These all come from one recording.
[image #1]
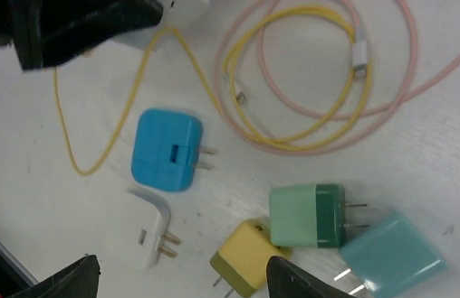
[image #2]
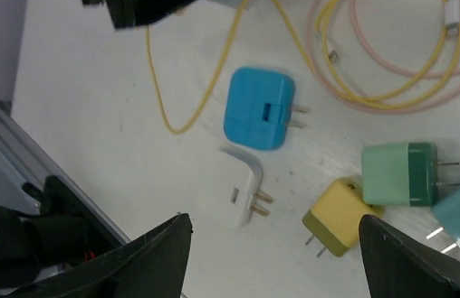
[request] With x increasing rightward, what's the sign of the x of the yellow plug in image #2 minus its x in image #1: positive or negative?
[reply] positive
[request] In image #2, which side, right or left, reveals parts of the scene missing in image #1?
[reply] left
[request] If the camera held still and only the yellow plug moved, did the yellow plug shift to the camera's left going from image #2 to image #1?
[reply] yes
